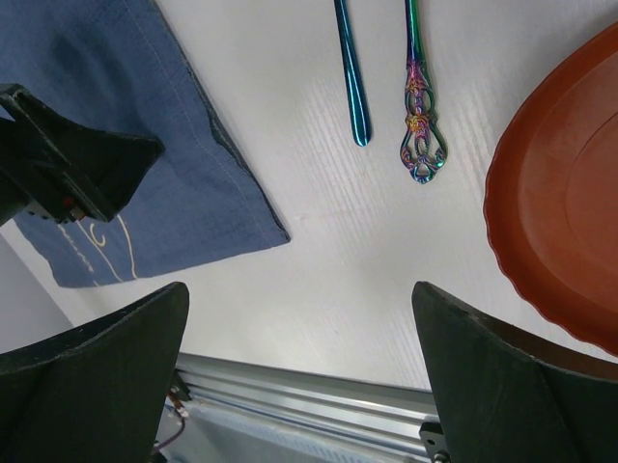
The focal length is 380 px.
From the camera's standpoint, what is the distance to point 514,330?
0.313ft

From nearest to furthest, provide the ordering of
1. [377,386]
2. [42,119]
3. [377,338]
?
1. [42,119]
2. [377,338]
3. [377,386]

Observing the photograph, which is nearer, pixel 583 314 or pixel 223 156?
pixel 583 314

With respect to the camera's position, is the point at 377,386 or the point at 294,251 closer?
the point at 294,251

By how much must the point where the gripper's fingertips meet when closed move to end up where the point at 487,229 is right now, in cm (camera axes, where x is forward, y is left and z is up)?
(4.5, -9.6, 2.3)

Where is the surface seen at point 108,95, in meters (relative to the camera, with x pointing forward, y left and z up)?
(0.321, 0.172, 0.120)

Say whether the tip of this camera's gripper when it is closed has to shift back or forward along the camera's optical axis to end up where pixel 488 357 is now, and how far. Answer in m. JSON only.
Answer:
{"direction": "back", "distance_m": 0.059}

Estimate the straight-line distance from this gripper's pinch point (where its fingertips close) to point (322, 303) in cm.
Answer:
17.9

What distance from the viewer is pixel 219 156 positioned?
0.948 feet

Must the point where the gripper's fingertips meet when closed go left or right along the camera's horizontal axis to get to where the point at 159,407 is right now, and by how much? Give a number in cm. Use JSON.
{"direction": "left", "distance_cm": 4.4}

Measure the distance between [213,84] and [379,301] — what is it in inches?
7.75

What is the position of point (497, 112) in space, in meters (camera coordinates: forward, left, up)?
(0.181, -0.091, 0.059)

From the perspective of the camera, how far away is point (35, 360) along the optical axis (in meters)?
0.073

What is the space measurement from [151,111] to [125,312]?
0.244 m

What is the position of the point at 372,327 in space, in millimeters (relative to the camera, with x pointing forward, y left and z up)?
(307, -51, -75)

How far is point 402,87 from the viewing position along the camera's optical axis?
0.197 meters

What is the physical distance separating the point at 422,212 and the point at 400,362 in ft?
0.473

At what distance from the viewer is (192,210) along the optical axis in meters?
0.346

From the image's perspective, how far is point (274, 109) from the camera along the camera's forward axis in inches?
9.65

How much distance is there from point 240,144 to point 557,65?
0.194 meters

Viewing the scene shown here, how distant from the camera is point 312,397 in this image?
0.416m

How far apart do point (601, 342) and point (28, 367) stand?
0.244 meters

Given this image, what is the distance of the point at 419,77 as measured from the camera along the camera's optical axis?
189mm

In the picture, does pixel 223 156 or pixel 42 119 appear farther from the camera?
pixel 223 156

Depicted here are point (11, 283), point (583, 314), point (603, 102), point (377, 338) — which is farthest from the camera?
point (11, 283)

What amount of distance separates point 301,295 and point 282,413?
0.742 feet

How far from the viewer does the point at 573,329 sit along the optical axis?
19.9 centimetres
